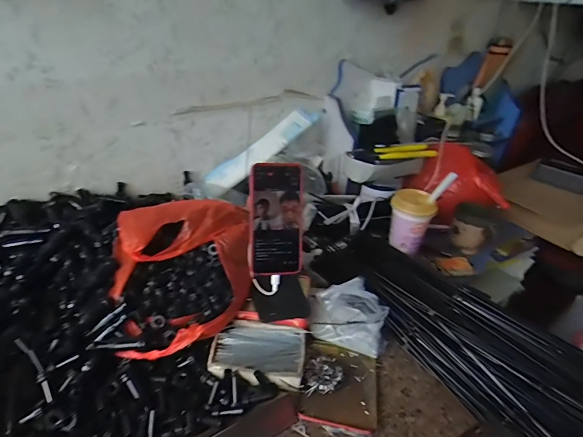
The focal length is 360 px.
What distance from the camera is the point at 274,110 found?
0.878m

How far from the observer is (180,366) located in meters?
0.470

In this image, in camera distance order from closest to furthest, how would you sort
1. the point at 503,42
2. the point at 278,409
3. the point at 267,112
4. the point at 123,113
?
the point at 278,409 < the point at 123,113 < the point at 267,112 < the point at 503,42

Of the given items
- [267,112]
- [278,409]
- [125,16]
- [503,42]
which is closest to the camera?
[278,409]

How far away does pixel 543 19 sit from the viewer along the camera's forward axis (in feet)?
3.523

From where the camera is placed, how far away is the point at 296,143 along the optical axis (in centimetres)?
87.2

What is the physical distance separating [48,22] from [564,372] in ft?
3.009

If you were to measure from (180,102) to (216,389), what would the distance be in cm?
55.4

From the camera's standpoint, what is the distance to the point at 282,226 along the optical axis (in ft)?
1.740

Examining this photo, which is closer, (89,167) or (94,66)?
(94,66)

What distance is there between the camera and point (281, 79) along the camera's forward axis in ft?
2.808

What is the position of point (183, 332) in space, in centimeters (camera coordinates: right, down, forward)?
(-14.6, 15.2, 47.4)

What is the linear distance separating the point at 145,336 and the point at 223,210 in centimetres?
24.2

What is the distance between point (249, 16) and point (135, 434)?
0.755 m

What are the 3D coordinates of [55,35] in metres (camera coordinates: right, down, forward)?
(-0.392, -0.304, 0.578)

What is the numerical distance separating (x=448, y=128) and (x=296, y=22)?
646 mm

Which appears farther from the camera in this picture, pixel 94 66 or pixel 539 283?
pixel 539 283

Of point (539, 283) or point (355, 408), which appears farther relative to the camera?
point (539, 283)

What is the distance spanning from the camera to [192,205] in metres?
0.620

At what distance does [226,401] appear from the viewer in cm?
45.6

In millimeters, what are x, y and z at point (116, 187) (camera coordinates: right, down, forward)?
(-374, -66, 747)

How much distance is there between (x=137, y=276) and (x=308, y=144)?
530 mm

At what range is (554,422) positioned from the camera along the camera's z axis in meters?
0.439
